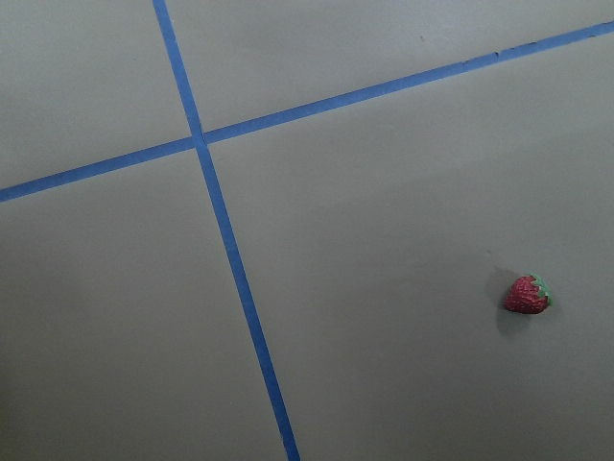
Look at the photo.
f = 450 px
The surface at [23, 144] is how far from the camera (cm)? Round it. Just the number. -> 36
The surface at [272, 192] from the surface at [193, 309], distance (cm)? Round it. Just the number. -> 12
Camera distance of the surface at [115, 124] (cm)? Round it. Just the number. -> 37
